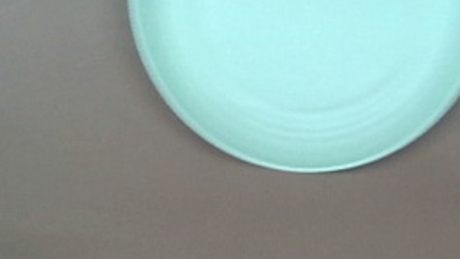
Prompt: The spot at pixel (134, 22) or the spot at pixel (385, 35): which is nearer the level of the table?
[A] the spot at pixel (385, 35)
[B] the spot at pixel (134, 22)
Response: A

